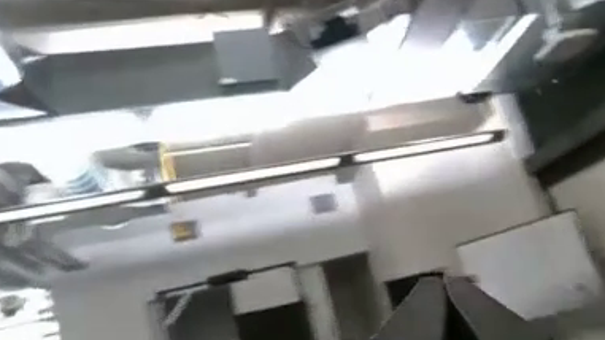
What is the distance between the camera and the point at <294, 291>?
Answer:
3.76 metres
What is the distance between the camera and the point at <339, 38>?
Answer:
2.80 metres
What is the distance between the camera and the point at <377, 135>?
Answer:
4.84 metres
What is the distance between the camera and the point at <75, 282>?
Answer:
5.75 metres
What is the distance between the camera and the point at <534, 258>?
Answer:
4.11 metres
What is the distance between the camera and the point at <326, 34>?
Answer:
2.84 metres
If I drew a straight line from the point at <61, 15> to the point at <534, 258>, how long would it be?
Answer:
3.72 metres
